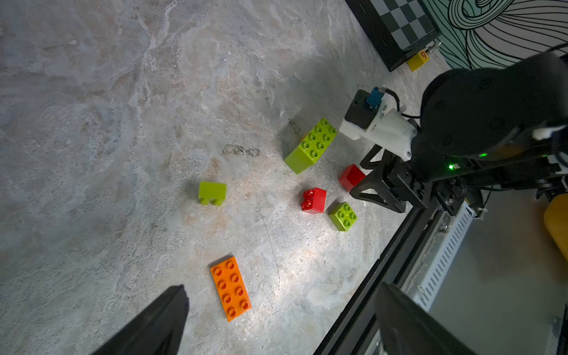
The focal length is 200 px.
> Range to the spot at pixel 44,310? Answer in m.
0.196 m
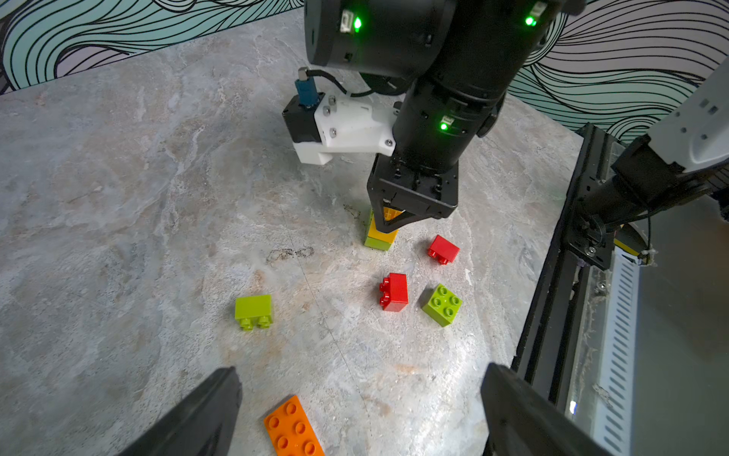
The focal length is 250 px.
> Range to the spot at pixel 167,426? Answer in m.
0.066 m
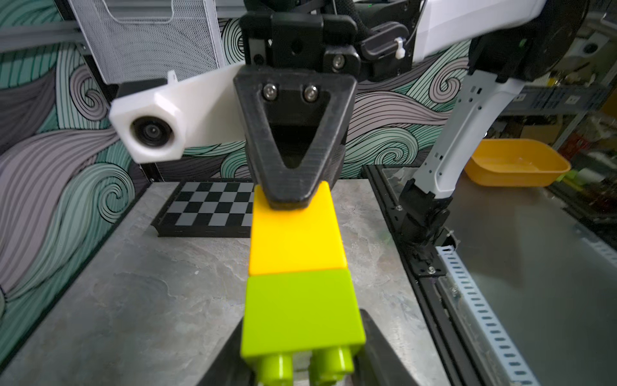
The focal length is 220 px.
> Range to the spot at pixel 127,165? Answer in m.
0.652 m
